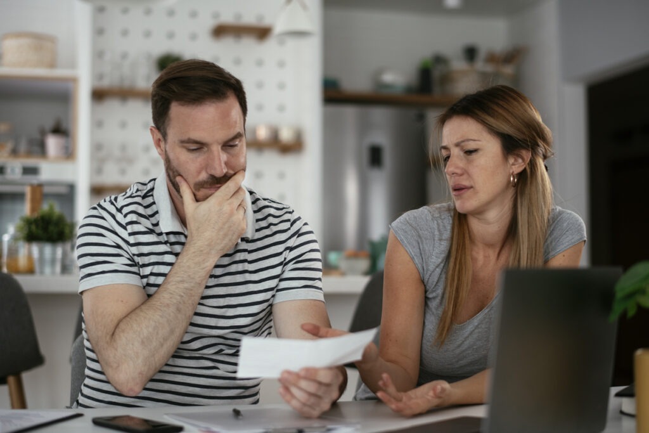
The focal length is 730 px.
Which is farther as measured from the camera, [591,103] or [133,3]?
[591,103]

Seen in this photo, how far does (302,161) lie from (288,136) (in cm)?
26

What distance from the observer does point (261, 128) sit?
4.78m

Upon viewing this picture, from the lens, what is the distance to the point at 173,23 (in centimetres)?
488

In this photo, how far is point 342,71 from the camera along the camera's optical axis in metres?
5.44

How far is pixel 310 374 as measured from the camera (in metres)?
1.16

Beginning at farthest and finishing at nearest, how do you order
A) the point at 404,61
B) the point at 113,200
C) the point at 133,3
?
1. the point at 404,61
2. the point at 133,3
3. the point at 113,200

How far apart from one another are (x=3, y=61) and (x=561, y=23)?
368cm

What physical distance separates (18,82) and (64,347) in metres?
2.52

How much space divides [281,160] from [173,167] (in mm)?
3437

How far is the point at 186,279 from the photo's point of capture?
4.70 feet

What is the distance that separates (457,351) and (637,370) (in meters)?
0.63

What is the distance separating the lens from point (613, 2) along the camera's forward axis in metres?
4.46

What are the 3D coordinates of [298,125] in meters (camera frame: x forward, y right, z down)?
(4.98, -0.17, -0.62)

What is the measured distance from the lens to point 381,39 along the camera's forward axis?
553 centimetres

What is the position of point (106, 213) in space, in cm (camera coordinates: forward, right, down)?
(155, -46, -1)

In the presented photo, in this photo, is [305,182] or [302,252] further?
[305,182]

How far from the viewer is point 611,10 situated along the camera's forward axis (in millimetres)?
4496

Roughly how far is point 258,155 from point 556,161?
80.2 inches

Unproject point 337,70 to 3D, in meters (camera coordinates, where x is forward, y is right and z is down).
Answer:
(5.43, 0.10, -1.09)

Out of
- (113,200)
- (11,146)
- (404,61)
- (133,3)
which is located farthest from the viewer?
(404,61)

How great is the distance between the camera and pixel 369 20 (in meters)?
5.49
